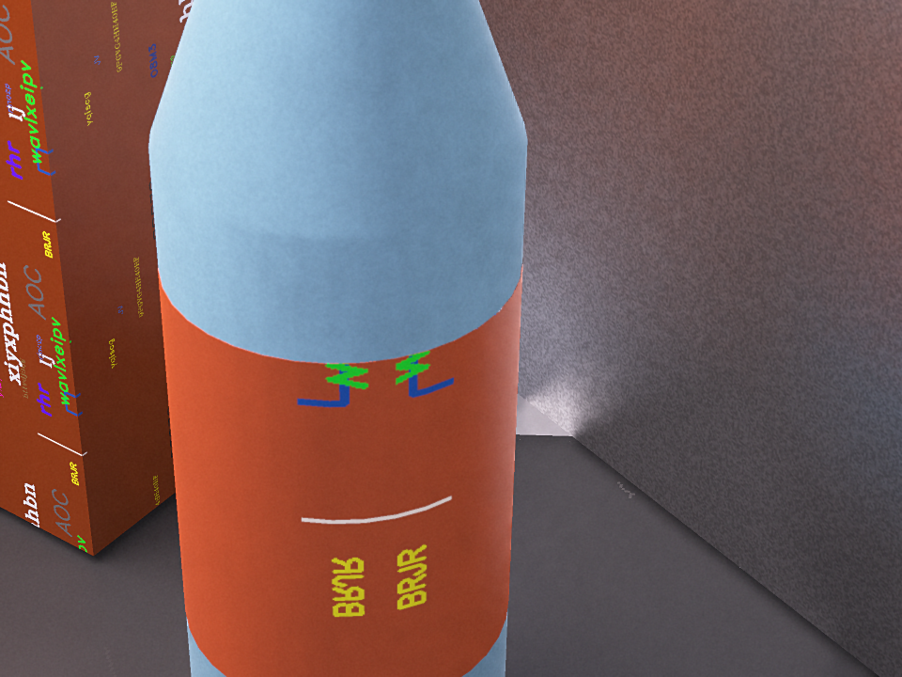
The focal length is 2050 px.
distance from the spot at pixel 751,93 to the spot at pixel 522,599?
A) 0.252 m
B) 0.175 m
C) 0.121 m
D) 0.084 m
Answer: C)
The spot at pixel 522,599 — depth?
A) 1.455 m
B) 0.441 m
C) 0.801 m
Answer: B)
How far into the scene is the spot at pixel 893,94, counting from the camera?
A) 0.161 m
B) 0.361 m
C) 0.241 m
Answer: B)
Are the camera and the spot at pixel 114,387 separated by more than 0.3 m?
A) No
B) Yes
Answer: B)
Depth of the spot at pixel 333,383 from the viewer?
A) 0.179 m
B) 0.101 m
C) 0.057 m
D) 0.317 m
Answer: D)
